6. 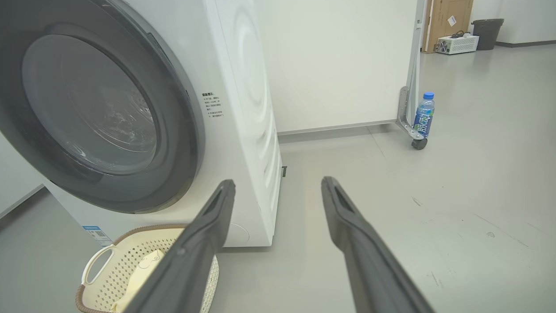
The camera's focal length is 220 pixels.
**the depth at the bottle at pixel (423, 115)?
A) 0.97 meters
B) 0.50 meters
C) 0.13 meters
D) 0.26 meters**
A

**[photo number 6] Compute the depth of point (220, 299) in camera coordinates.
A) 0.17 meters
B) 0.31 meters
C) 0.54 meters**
C

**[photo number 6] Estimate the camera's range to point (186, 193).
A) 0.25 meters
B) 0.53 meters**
B

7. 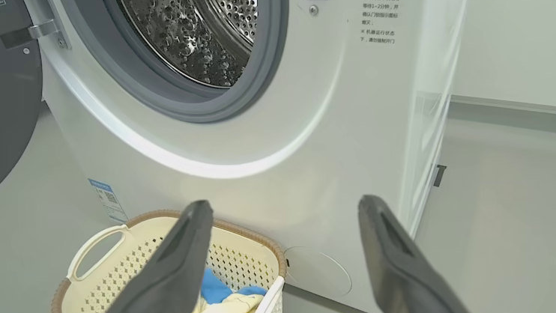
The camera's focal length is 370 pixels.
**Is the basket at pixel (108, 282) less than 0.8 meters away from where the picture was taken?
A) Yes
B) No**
A

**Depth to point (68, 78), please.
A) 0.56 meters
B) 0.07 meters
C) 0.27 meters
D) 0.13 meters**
A

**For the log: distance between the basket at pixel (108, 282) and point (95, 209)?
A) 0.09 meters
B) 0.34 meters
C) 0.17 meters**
B

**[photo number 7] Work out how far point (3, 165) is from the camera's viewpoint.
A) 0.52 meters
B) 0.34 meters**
A

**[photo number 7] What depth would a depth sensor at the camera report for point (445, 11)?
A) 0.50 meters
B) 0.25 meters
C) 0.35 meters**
C

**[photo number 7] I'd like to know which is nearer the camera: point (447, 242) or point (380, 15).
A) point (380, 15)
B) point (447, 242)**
A

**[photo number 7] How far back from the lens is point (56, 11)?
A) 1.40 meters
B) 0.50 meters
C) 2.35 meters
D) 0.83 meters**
B

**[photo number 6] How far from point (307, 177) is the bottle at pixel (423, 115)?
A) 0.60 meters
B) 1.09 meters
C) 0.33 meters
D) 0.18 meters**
A

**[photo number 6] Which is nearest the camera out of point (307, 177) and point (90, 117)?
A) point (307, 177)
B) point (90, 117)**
B

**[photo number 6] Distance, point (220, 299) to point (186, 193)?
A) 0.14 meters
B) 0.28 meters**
B

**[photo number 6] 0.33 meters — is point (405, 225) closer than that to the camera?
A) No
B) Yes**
A

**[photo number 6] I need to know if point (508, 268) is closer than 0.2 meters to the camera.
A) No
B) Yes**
A

